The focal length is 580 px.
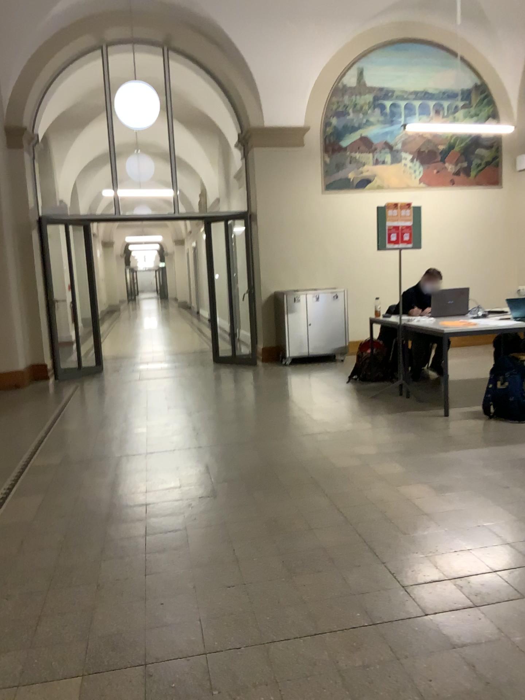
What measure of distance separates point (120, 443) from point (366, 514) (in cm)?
219

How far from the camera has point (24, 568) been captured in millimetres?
2592

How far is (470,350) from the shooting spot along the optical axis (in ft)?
15.7

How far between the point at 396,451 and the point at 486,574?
1.62 metres

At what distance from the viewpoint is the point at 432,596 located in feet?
7.20

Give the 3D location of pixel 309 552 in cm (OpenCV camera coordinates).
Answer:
(21, 93, 259)

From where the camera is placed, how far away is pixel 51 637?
2086 millimetres

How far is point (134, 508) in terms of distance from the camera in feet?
10.5

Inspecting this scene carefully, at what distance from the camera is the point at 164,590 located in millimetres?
2346

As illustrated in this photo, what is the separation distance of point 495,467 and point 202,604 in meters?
2.09

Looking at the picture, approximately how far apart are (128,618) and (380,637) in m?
0.92

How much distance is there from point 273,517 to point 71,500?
1.21m

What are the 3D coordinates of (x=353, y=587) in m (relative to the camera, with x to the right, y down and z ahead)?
(0.36, 0.96, 2.28)

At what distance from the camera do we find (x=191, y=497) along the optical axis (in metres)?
3.31

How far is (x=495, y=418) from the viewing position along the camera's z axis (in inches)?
178

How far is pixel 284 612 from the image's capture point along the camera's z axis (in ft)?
7.05

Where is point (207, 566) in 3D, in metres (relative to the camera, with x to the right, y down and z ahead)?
(-0.23, 0.97, 2.52)
